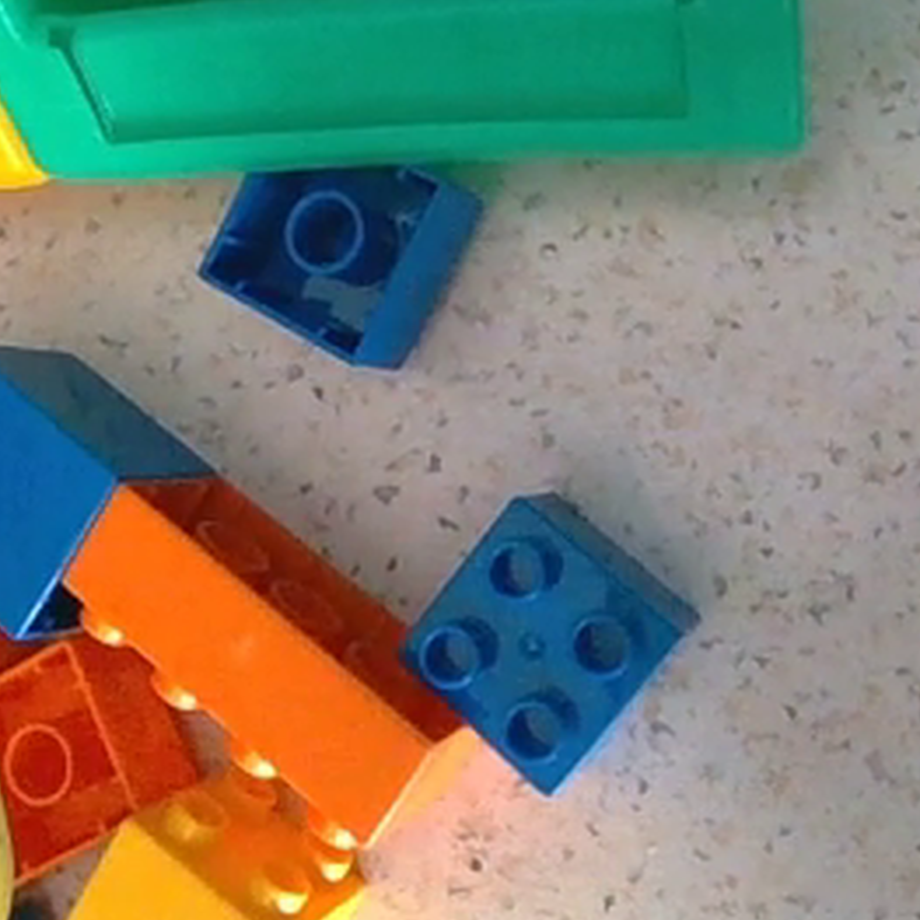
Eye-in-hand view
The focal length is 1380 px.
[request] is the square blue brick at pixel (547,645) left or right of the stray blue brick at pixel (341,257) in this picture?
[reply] right
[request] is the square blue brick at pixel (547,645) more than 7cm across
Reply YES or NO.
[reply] NO
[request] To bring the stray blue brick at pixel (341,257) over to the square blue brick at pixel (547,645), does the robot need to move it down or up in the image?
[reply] down
